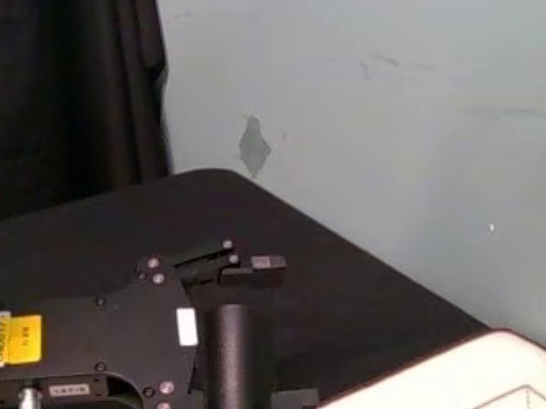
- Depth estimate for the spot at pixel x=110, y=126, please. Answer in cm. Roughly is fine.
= 91
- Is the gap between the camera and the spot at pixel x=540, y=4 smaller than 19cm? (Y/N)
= N
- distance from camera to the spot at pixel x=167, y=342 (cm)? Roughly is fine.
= 29
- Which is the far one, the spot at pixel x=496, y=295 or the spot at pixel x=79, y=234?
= spot at pixel x=79, y=234
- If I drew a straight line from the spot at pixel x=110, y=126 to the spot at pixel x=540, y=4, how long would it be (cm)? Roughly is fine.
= 63
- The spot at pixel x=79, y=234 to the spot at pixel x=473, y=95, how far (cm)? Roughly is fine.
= 42
